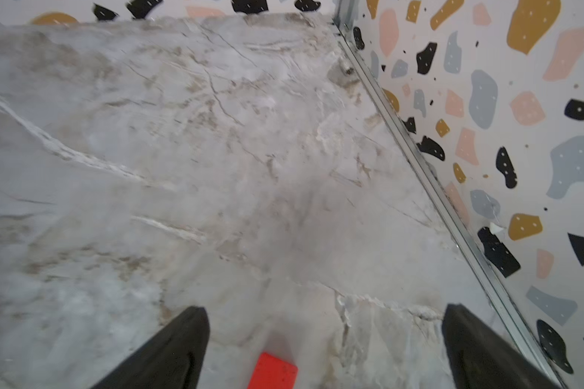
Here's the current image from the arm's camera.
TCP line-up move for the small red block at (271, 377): Left by 0.038 meters / down by 0.103 meters.
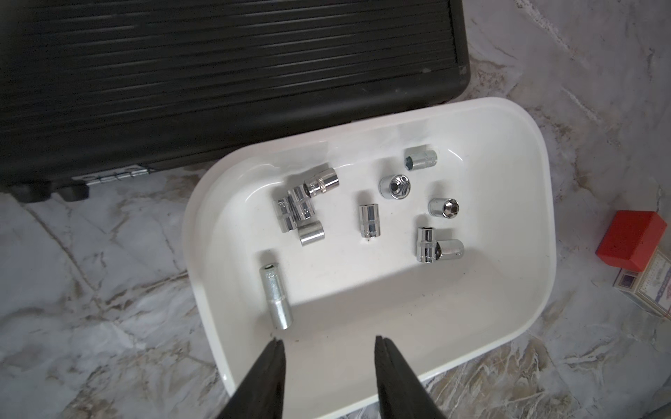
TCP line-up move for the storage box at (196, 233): Left by 0.072 meters / up by 0.025 meters.
